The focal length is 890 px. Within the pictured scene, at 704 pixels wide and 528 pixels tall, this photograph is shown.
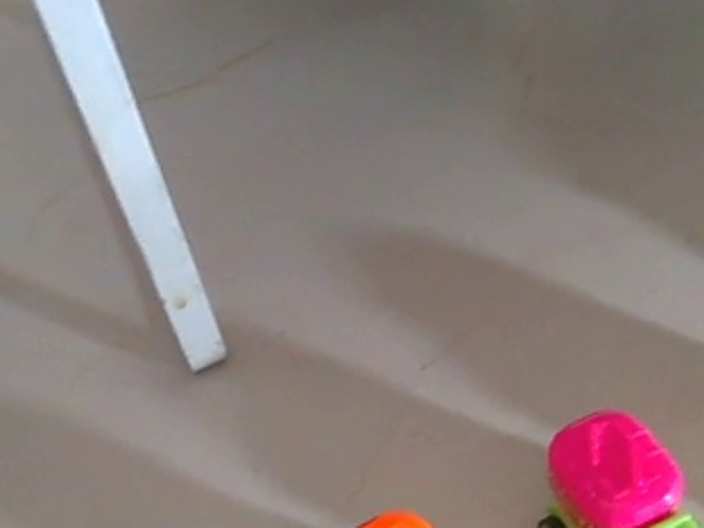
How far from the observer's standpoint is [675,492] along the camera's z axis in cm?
20.1

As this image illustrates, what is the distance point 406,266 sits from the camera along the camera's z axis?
29.1cm

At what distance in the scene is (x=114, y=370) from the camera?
273 millimetres

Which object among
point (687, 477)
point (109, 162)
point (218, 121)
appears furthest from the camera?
point (218, 121)

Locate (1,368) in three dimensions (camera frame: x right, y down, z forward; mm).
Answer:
(-112, 33, 277)

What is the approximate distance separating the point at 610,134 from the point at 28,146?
0.219 m

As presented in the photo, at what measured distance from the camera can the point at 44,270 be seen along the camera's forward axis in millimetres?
302

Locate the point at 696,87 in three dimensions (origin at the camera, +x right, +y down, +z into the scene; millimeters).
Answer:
(126, -65, 334)

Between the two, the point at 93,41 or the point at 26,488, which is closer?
the point at 93,41

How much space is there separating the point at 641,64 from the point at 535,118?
0.051m

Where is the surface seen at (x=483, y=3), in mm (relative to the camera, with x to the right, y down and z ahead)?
(54, -108, 376)

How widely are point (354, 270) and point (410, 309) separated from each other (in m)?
0.024

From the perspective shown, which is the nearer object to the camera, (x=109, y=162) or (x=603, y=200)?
(x=109, y=162)

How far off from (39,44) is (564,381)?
26.8cm

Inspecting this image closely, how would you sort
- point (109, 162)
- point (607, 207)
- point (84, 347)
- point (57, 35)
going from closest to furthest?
point (57, 35)
point (109, 162)
point (84, 347)
point (607, 207)

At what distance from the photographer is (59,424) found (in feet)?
0.860

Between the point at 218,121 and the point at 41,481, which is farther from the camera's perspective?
the point at 218,121

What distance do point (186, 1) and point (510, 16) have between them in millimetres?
142

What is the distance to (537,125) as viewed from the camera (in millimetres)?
327

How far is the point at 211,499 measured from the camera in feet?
0.798

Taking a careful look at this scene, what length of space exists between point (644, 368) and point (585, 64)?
13.7cm

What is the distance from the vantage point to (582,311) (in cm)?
27.4

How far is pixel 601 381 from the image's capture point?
0.847 ft
